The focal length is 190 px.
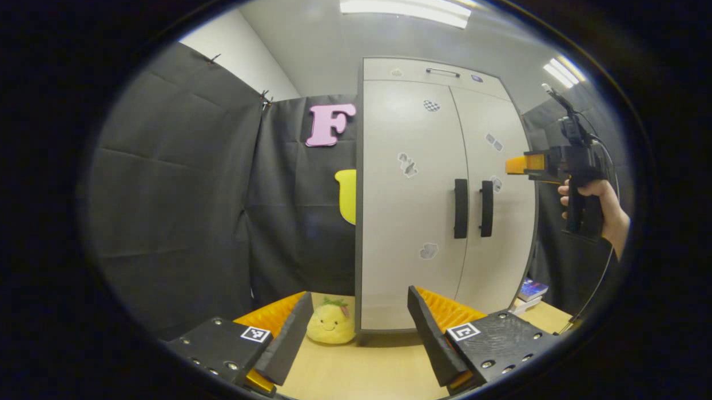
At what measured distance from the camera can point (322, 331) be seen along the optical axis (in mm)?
436

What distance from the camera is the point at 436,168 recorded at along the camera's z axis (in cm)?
40.9

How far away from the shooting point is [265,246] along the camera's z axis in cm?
90.9

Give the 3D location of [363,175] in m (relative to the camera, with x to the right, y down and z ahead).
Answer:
(0.018, -0.067, 0.429)

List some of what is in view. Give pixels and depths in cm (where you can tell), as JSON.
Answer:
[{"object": "grey double-door shoe cabinet", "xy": [417, 221], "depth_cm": 41.0}, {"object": "wooden table", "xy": [359, 375]}, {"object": "yellow plush toy", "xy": [330, 323], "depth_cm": 45.4}]

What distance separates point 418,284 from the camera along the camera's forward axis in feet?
1.310

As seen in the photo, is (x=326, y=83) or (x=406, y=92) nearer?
(x=406, y=92)

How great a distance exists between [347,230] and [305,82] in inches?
105.96

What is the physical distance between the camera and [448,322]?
0.077 m

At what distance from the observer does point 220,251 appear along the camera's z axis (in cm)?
66.1

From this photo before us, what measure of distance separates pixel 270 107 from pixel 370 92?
942 mm

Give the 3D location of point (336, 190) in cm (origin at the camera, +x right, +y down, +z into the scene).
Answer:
(-10.1, -5.6, 94.4)

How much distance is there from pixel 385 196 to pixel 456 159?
21.3 centimetres

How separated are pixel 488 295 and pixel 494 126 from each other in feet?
1.873

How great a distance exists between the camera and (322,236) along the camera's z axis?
3.036ft

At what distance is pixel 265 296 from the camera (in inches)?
34.69

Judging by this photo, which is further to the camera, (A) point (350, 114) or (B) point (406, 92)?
(A) point (350, 114)

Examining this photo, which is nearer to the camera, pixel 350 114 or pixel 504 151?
pixel 504 151
